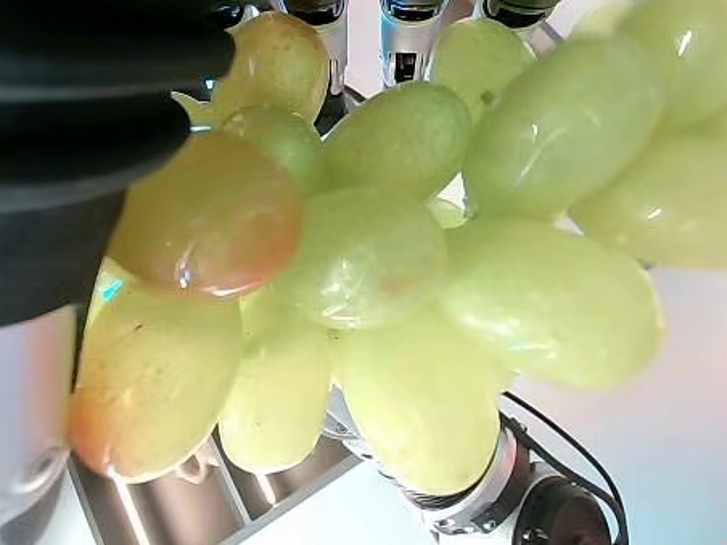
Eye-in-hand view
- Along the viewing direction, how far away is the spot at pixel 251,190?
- It's roughly 0.084 meters from the lens.
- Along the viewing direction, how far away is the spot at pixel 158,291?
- It's roughly 0.084 meters from the lens.
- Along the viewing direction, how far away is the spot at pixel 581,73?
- It's roughly 0.082 meters from the lens.
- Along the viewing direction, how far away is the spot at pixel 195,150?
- It's roughly 0.086 meters from the lens.
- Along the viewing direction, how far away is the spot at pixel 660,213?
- It's roughly 0.085 meters from the lens.
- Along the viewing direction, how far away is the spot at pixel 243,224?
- It's roughly 0.082 meters from the lens.
